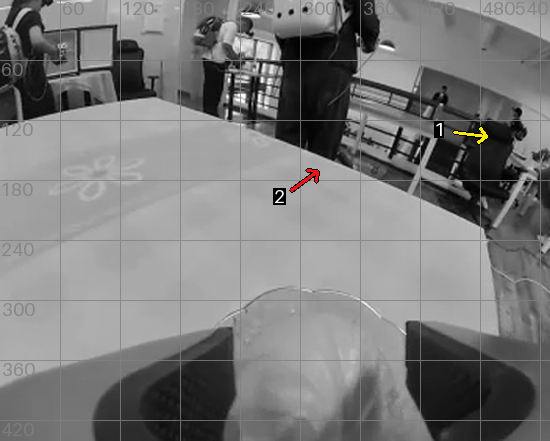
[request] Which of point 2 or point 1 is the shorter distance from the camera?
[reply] point 2
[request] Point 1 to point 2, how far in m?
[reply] 2.64 m
